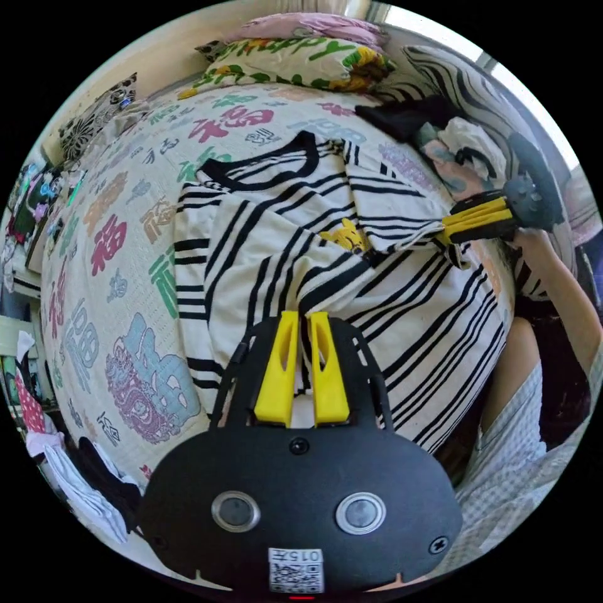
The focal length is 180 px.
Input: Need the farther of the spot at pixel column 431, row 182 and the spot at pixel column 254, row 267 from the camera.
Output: The spot at pixel column 431, row 182.
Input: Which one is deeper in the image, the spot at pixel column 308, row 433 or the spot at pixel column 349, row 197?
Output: The spot at pixel column 349, row 197.
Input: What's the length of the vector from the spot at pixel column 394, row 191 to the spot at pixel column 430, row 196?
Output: 12 centimeters.
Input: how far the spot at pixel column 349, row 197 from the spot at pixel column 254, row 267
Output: 19 centimeters.
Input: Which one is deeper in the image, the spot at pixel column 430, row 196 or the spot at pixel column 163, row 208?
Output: The spot at pixel column 430, row 196.
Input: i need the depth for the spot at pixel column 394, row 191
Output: 25 centimeters.
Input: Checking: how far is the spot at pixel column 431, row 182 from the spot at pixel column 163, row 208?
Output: 56 centimeters.
